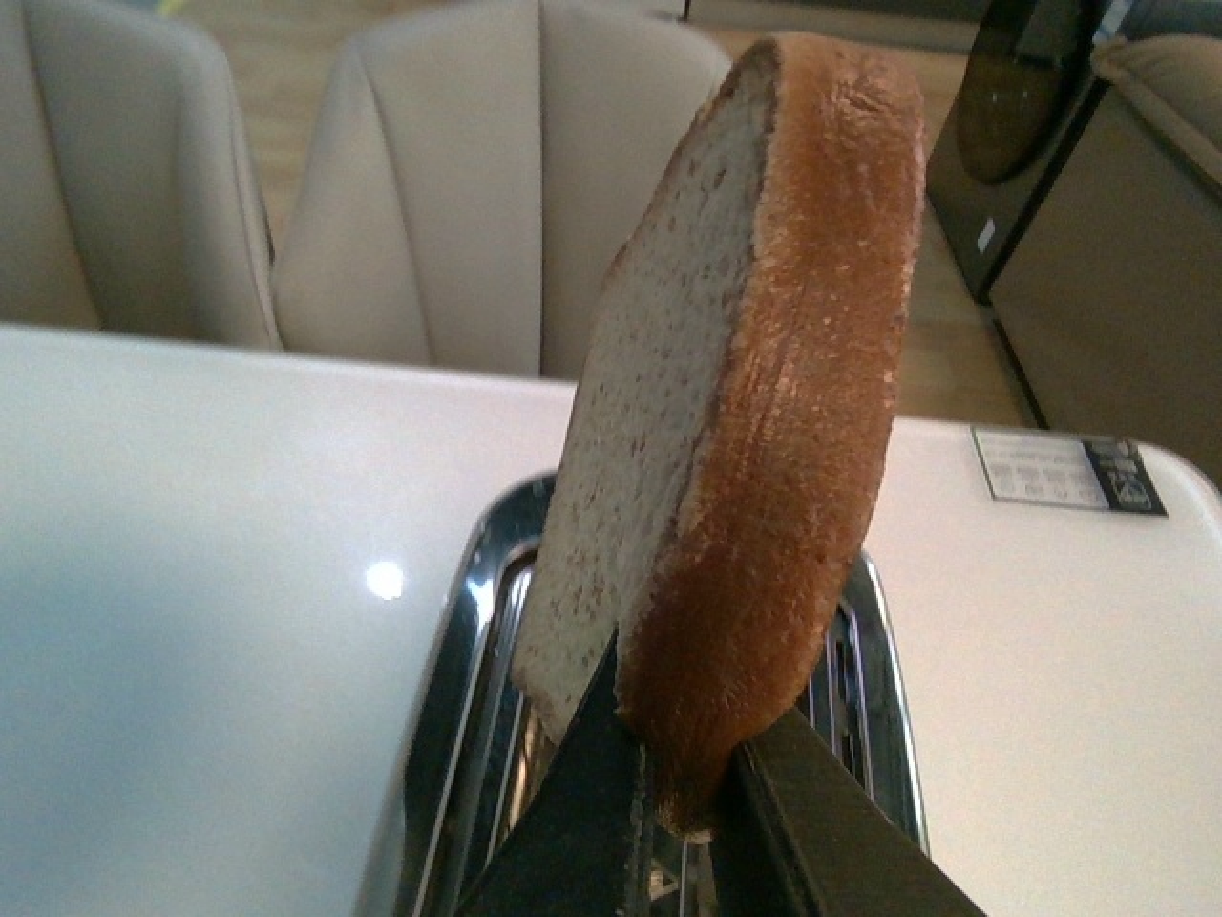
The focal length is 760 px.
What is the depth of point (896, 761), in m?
0.230
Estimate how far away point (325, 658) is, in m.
0.440
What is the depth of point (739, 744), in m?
0.075
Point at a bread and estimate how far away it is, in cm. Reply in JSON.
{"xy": [718, 478], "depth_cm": 7.1}
